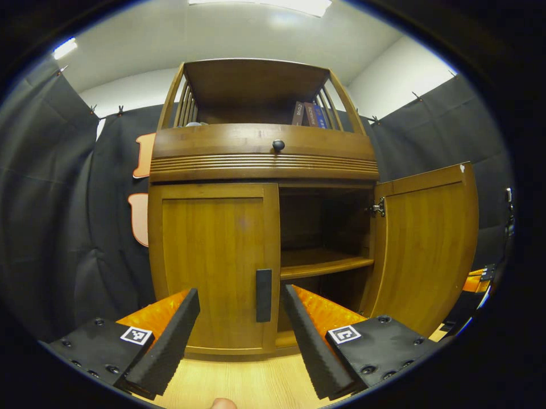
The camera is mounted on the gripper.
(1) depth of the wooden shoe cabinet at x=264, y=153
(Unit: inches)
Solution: 14.7 in.
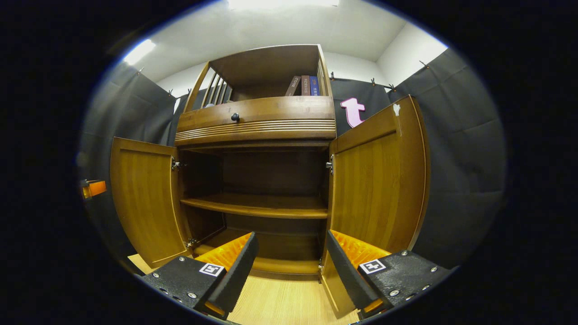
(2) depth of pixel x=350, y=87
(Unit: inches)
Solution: 32.6 in.
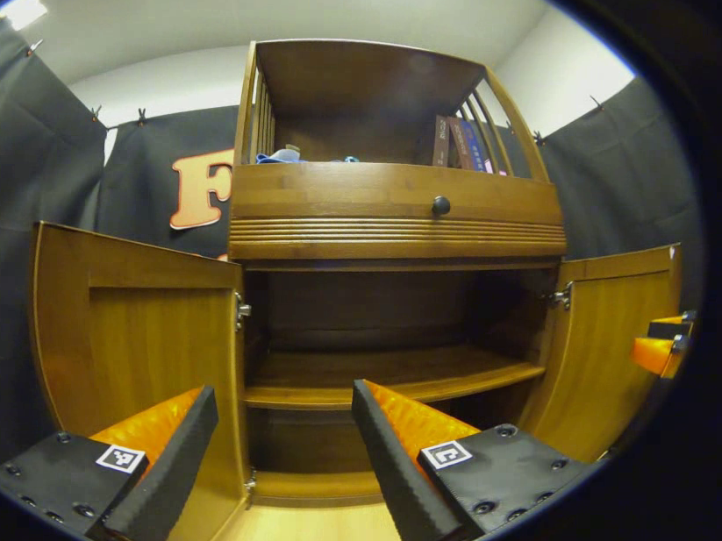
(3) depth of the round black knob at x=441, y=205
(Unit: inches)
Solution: 14.4 in.
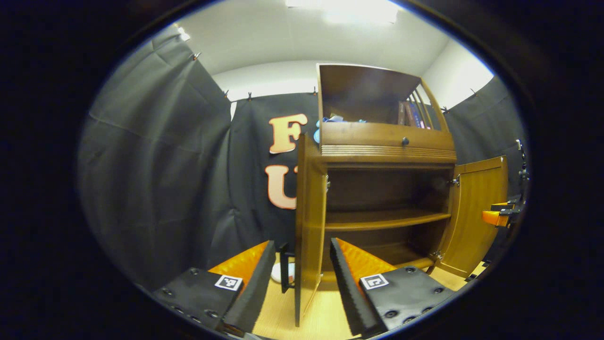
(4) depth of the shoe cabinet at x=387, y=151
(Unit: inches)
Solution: 16.5 in.
